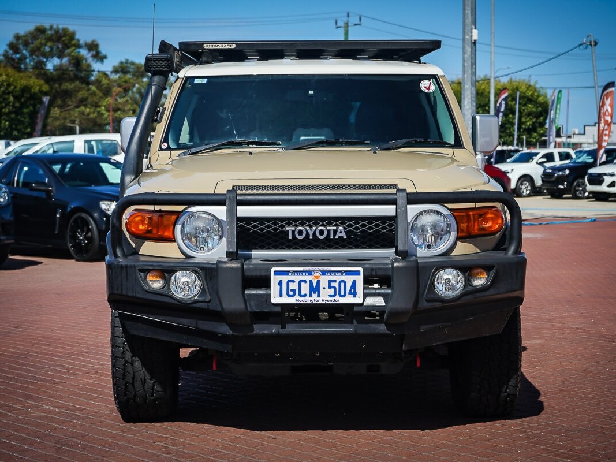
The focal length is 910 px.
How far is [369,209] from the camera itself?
14.6ft

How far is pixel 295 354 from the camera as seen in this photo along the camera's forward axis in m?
4.57

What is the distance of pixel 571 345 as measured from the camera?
291 inches

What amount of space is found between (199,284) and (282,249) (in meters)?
0.44

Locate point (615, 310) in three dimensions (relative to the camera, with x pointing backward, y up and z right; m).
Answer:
(-9.10, -0.80, 3.09)

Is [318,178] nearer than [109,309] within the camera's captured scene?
Yes

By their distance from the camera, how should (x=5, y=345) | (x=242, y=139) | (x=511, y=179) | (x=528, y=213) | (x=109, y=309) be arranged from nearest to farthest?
(x=242, y=139), (x=5, y=345), (x=109, y=309), (x=528, y=213), (x=511, y=179)

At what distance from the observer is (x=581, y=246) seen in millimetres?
15841

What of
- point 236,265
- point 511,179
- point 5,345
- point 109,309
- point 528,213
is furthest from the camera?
point 511,179

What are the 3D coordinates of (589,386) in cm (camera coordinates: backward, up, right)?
(-598, -102, 186)

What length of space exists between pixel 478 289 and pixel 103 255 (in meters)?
10.9

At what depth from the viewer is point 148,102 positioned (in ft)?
19.3

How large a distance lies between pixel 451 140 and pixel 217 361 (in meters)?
2.09

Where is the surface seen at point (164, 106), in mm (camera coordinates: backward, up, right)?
(-6104, 834, -960)

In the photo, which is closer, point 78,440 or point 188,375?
point 78,440

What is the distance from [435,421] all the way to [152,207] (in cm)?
203

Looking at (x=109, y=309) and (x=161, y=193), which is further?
(x=109, y=309)

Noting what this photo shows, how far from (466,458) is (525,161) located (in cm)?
3083

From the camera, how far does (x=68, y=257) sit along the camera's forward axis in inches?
599

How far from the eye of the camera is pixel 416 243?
4.50m

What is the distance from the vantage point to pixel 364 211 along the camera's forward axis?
4458 mm

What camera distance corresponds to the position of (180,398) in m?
5.83

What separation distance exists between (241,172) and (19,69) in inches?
2933
